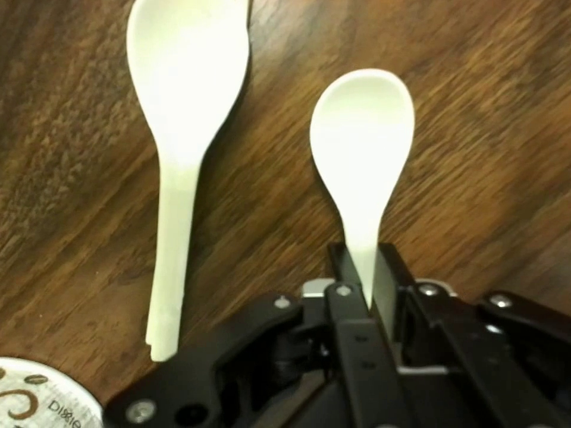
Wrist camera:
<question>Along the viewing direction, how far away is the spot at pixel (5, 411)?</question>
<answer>It's 17 centimeters away.</answer>
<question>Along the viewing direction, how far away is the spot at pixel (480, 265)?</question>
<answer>It's 18 centimeters away.</answer>
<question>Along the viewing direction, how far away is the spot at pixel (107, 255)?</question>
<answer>It's 18 centimeters away.</answer>
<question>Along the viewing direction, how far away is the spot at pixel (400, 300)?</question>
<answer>It's 13 centimeters away.</answer>
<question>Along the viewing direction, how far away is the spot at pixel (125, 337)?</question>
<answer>It's 19 centimeters away.</answer>
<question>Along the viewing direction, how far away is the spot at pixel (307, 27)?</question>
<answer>It's 15 centimeters away.</answer>
